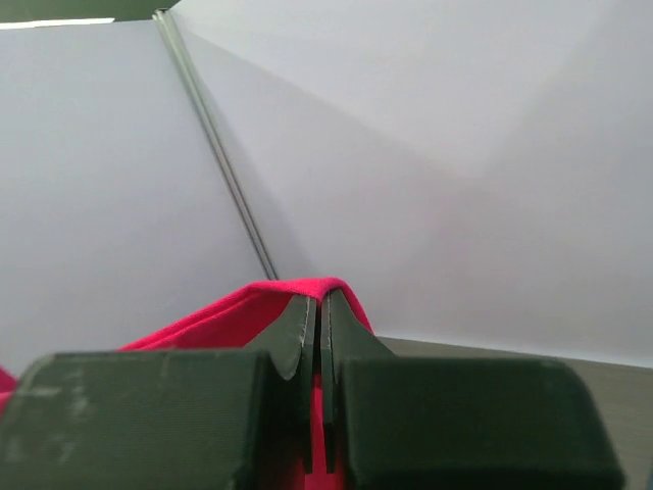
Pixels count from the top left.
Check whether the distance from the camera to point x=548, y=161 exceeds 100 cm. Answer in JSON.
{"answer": false}
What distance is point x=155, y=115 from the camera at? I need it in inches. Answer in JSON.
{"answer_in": 38.0}
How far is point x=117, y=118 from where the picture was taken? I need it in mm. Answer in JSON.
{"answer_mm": 896}
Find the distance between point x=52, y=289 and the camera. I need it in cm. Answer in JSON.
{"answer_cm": 78.2}
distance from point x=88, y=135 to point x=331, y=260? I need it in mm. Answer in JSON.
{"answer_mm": 628}
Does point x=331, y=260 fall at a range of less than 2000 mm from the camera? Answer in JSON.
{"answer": true}
